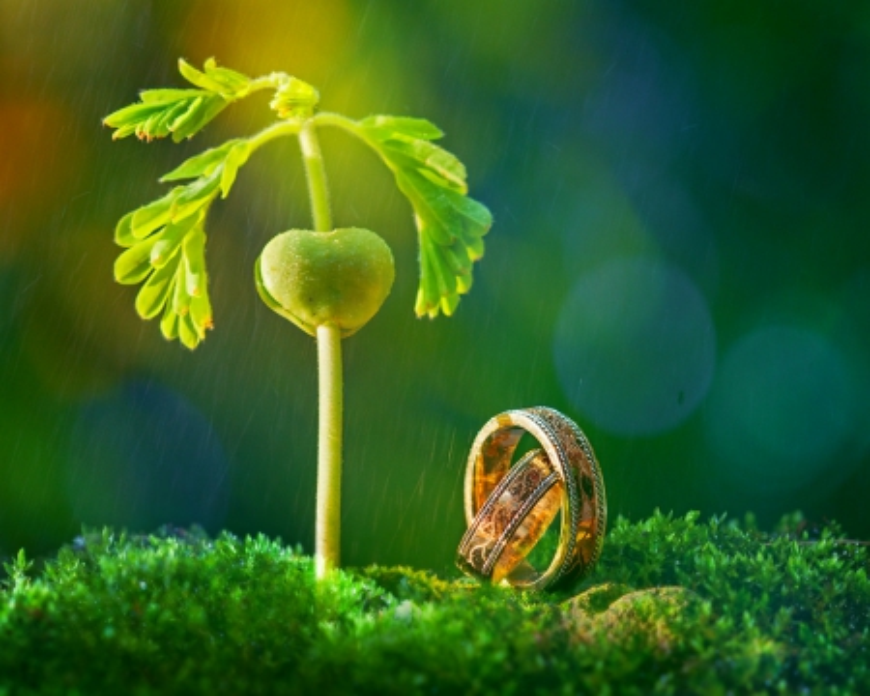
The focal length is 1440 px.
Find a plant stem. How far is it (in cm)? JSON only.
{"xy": [327, 381], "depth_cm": 16.4}
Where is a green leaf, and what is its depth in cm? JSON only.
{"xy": [434, 207], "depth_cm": 17.0}
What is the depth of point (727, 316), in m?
0.22
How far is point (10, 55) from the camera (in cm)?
21.7
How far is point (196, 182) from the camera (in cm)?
16.2
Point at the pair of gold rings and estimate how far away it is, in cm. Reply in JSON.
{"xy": [532, 501], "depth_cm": 16.3}
